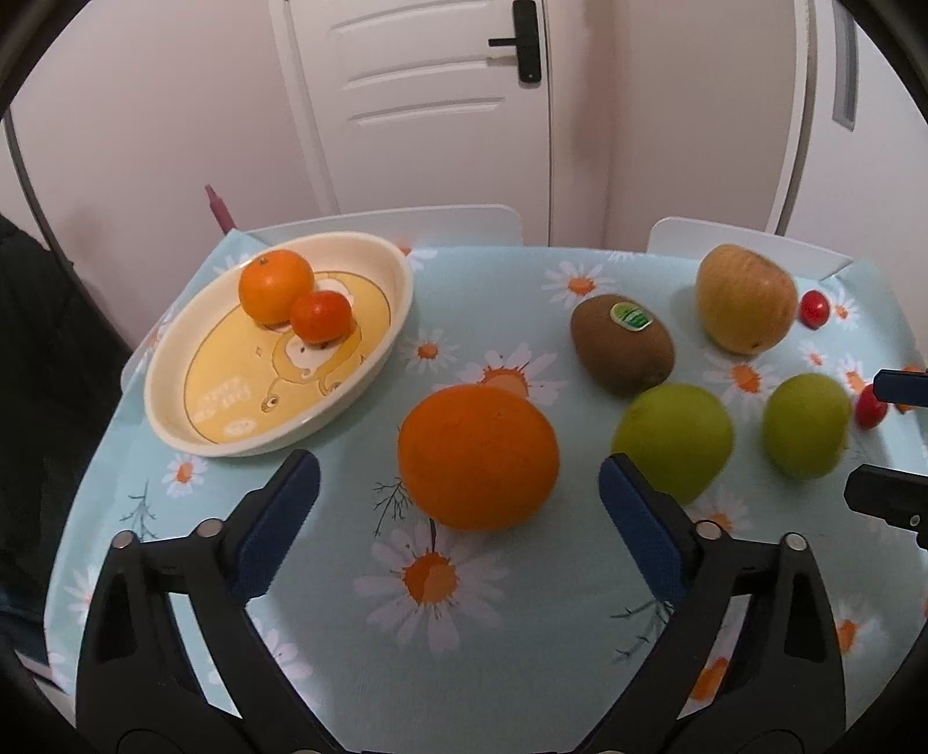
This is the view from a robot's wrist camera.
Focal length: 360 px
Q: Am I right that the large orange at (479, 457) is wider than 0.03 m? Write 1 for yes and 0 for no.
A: 1
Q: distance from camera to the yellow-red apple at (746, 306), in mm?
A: Approximately 147 mm
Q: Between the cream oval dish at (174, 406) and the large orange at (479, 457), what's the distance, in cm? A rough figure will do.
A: Approximately 20 cm
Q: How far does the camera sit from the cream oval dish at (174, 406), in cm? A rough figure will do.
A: Approximately 18 cm
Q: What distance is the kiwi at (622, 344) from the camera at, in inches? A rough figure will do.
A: Approximately 6 in
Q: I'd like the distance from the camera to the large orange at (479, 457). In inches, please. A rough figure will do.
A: Approximately 4 in
